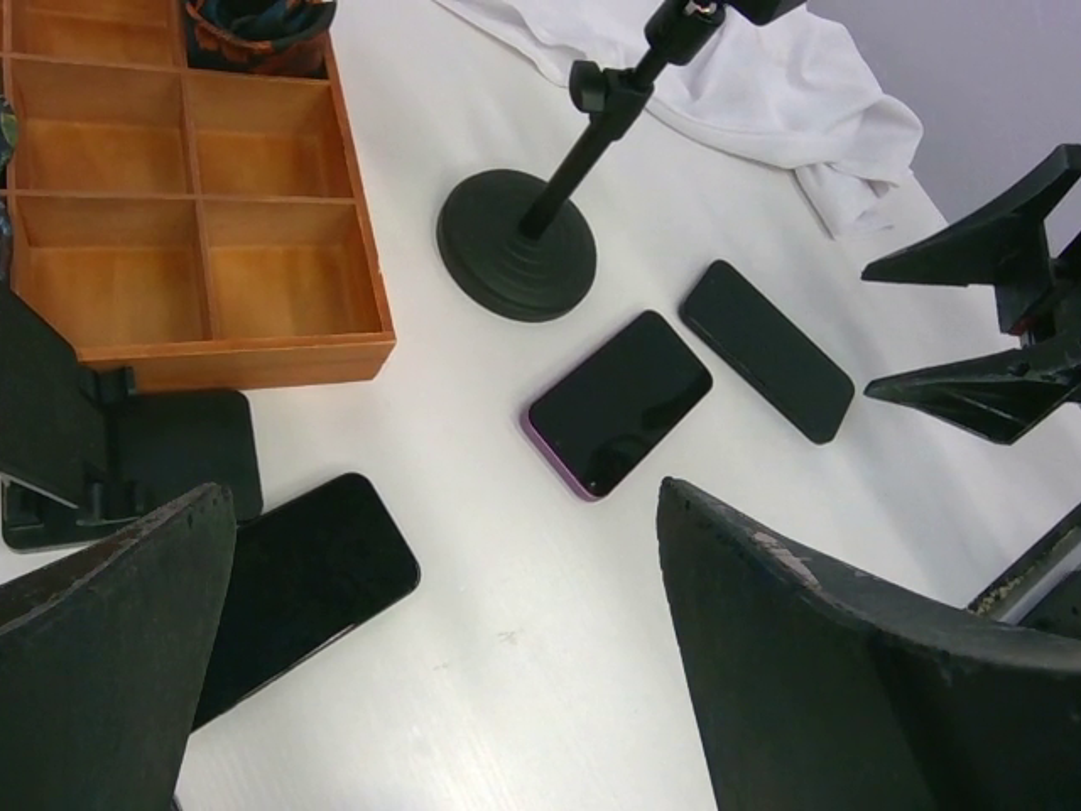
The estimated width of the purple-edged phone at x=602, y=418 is 6.9 cm.
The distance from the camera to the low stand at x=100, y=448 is 31.2 cm.
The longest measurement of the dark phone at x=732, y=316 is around 14.5 cm.
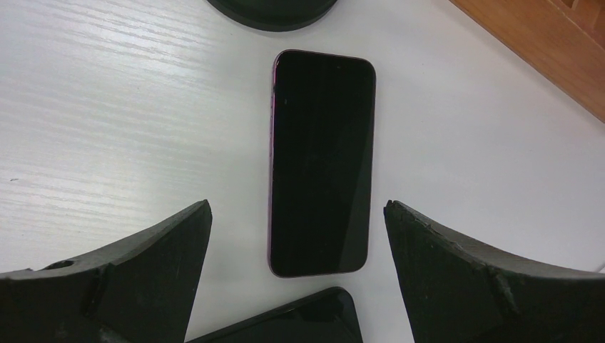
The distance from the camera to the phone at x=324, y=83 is 20.2 cm.
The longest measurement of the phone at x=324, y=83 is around 14.5 cm.
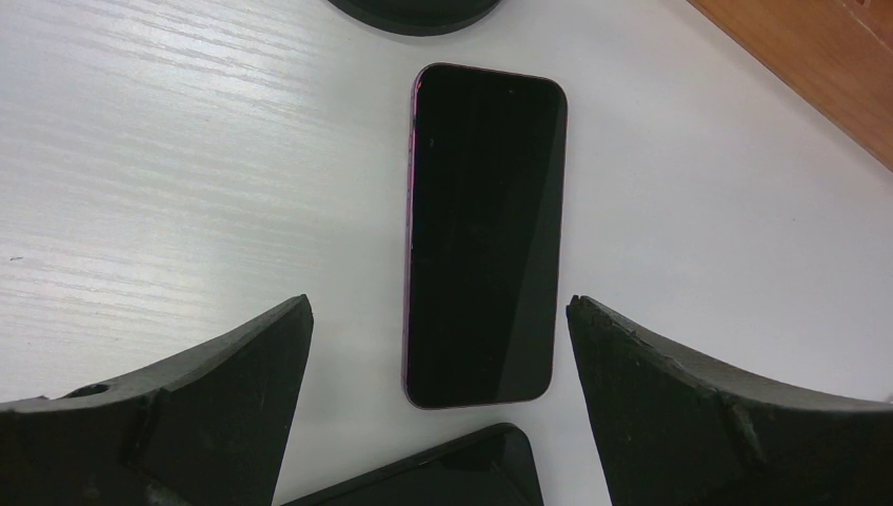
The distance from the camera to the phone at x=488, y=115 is 19.6 cm.
